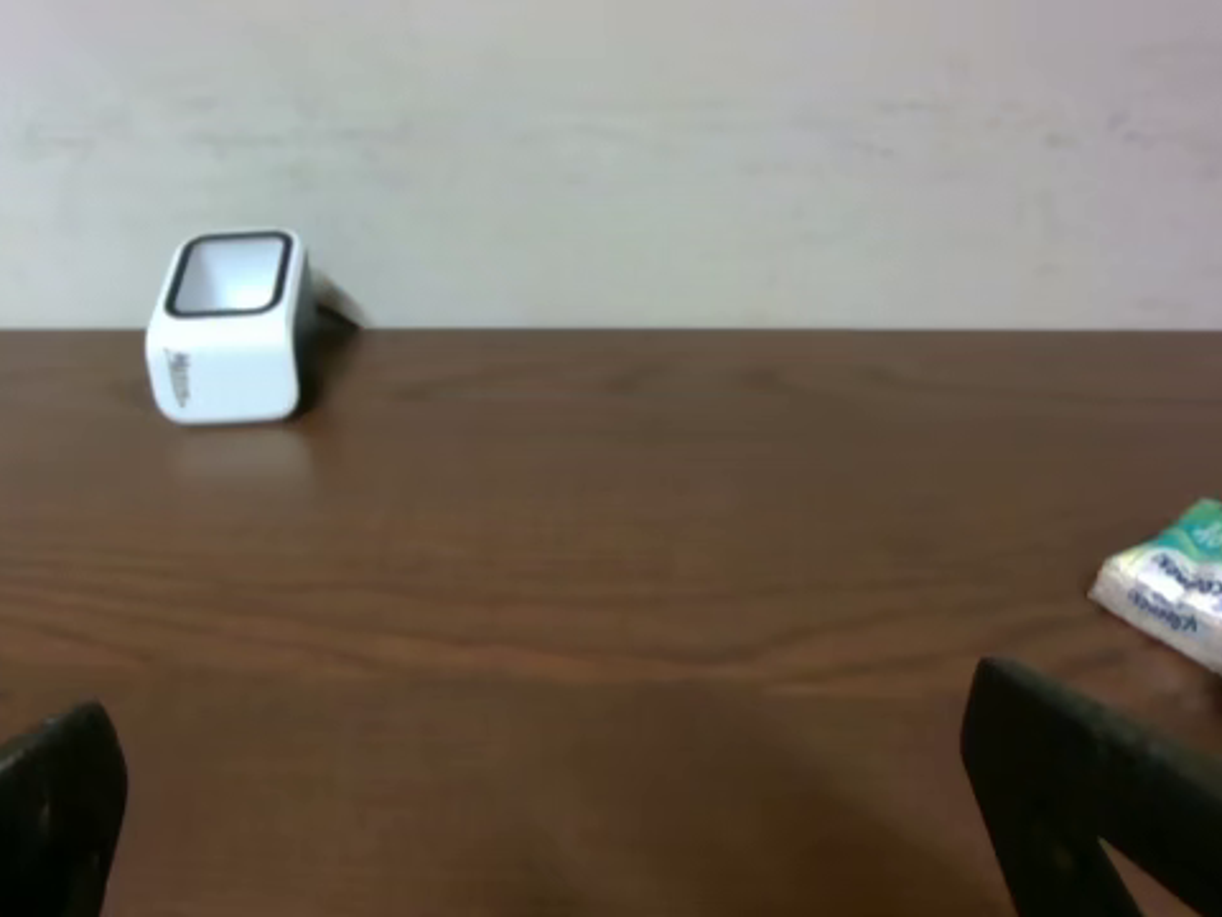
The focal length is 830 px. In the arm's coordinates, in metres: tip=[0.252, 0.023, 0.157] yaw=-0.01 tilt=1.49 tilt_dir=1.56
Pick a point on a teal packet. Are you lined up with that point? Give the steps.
Teal packet: pixel (1207, 574)
Going straight down, the gripper lands: below the image
Gap right in the image ~ 0.263 m
Gap up in the image ~ 0.192 m
Image right, in the arm's axes = (cos(yaw), sin(yaw)) = (cos(-0.01), sin(-0.01)) = (1.000, -0.010)
Image up, in the arm's axes = (-sin(yaw), cos(yaw)) = (0.010, 1.000)
Move = gap right * image right + gap up * image up = 0.263 * (1.000, -0.010) + 0.192 * (0.010, 1.000) = (0.265, 0.189) m
Goal = tip + move = (0.252, 0.023) + (0.265, 0.189) = (0.517, 0.212) m
Distance to move = sqrt(0.265**2 + 0.189**2) = 0.325 m
Lined up (within 0.02 m)? 0.325 >= 0.02, so no
